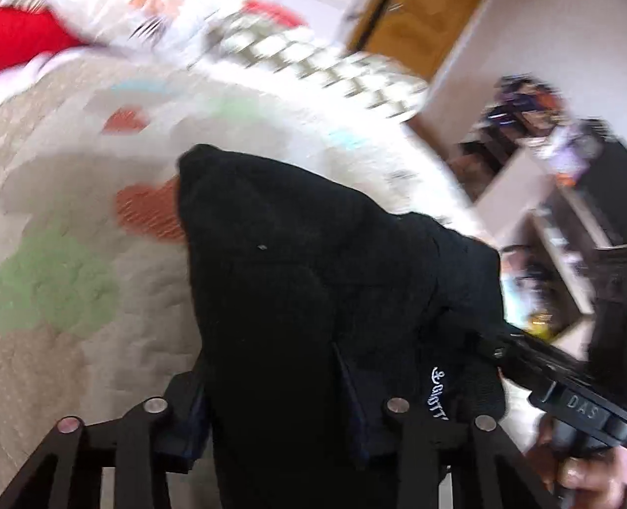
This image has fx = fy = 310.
From where this photo was taken, how far away is the quilted bed cover at (44, 222)? No need to be exact.
15 cm.
Which is further off, the point at (202, 171) or the point at (441, 45)?
The point at (441, 45).
Which is nearest the camera out of the point at (212, 294) and the point at (360, 334)?
The point at (212, 294).
dist the quilted bed cover at (44, 222) to the point at (64, 369)? No need to be exact.
11 cm.
what is distance between the point at (441, 45) and the point at (527, 273)
No need to be exact.
225 cm.
Depth of the point at (110, 375) from the viewer? No need to be exact.
12 cm.
Is the point at (527, 273) further away from the camera than the point at (64, 369)?
Yes.
